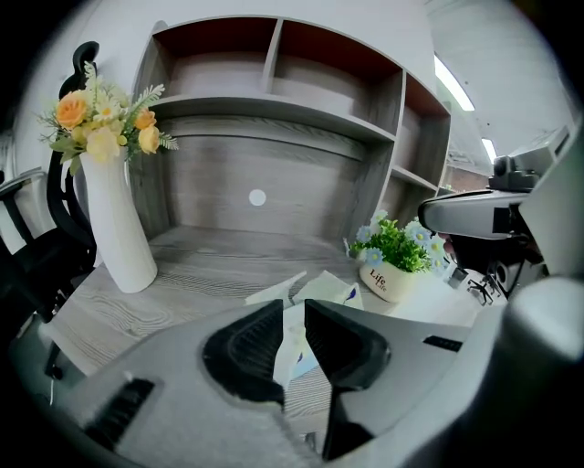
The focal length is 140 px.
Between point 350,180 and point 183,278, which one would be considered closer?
point 183,278

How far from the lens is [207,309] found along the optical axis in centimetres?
19.0

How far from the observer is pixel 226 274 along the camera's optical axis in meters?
0.267

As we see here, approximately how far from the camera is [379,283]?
257 millimetres

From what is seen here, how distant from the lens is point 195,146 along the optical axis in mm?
300

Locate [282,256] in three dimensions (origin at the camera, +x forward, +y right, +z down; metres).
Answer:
(0.358, -0.026, 0.062)

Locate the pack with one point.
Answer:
[325, 290]

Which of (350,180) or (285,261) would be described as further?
(350,180)

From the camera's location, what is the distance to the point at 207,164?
331mm

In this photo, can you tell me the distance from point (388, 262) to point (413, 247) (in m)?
0.062

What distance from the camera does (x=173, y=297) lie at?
7.39 inches

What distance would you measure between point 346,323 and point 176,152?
0.514 meters

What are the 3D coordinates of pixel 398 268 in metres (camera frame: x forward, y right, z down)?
(0.229, 0.209, 0.070)

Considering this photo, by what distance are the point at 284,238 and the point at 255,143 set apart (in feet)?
0.956

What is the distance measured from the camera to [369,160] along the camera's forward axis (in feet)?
1.123

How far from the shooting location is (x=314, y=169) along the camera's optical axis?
382 mm

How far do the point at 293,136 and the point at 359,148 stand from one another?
0.200m

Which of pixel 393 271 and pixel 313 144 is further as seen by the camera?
pixel 313 144
